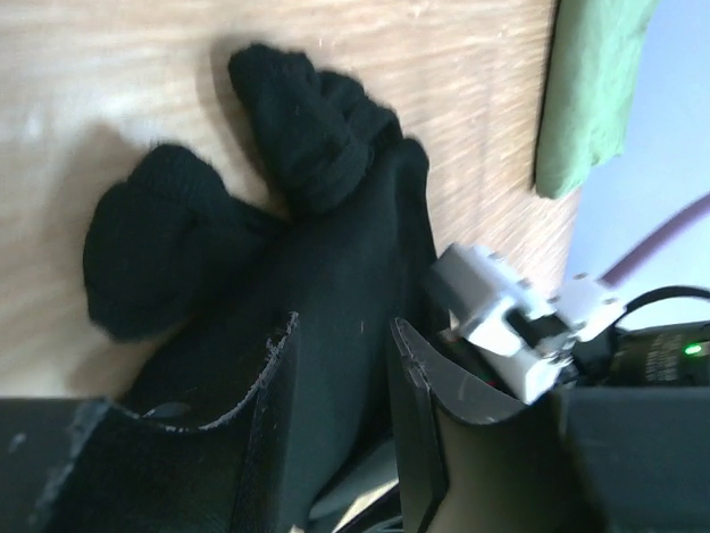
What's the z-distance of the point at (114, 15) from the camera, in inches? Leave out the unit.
5

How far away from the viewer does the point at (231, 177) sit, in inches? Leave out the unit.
6

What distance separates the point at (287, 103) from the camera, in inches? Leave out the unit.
6

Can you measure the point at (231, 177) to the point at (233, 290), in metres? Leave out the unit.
0.04

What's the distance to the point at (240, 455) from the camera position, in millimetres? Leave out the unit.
65

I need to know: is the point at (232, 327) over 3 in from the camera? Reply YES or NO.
YES

